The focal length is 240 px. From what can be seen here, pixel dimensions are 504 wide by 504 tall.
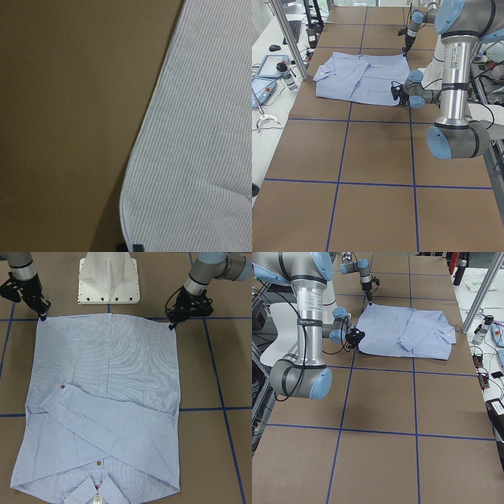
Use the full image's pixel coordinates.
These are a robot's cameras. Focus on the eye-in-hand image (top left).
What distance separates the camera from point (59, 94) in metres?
0.16

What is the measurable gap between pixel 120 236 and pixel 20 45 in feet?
0.47

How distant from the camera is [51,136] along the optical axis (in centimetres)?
15.6

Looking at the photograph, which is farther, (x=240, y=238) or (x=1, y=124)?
(x=240, y=238)

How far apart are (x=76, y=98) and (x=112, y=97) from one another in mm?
25

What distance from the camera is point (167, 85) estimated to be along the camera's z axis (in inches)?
7.30

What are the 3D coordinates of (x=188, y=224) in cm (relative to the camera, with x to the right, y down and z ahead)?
(4.5, 7.1, 17.8)

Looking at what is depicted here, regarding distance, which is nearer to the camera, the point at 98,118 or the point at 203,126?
the point at 98,118

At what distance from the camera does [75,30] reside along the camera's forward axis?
6.61 inches

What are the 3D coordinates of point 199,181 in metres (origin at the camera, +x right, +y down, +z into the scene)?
(0.054, 0.041, 0.183)

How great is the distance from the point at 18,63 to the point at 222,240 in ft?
0.63

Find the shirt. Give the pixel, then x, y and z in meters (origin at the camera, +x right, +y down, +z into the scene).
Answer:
(218, 131), at (0.072, 0.004, 0.194)

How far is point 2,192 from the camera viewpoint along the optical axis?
0.472ft

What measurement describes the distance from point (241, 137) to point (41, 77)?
15.8 cm

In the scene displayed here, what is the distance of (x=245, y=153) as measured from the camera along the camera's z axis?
0.650 feet

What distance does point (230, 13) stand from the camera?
21.1 centimetres

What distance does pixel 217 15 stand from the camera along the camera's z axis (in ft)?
0.68

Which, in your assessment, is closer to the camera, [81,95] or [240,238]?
[81,95]
